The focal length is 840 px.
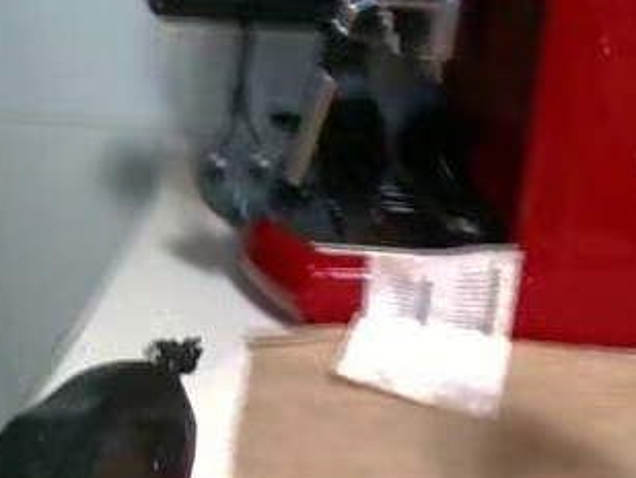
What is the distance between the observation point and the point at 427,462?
32.1cm

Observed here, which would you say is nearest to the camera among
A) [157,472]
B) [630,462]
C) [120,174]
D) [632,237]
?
[157,472]

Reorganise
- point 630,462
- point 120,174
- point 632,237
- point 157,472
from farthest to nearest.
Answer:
point 120,174, point 632,237, point 630,462, point 157,472

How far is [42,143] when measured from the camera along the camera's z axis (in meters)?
0.561

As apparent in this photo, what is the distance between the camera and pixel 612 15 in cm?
36.2

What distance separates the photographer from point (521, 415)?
357 millimetres

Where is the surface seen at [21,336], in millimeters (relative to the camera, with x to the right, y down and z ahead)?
(-209, 71, 607)

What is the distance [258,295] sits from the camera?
457 mm

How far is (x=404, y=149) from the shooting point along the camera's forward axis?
1.726ft

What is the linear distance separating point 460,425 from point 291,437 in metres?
0.072

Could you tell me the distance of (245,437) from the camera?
33.3 cm

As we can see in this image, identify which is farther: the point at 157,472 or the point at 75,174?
the point at 75,174

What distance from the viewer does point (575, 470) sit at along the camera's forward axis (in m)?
0.322

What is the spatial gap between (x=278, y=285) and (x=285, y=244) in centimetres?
2.0

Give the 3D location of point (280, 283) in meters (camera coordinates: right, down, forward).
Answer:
(-0.018, 0.023, 0.414)

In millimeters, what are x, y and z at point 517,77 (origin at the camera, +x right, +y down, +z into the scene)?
(96, -77, 403)

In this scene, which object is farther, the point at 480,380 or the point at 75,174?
the point at 75,174

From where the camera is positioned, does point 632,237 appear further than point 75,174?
No

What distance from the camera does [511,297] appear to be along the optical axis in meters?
0.405

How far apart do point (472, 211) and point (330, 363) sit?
4.60 inches

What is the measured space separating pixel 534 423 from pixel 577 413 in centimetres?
2.5

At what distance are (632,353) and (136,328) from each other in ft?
0.836

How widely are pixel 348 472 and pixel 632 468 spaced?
11.7cm
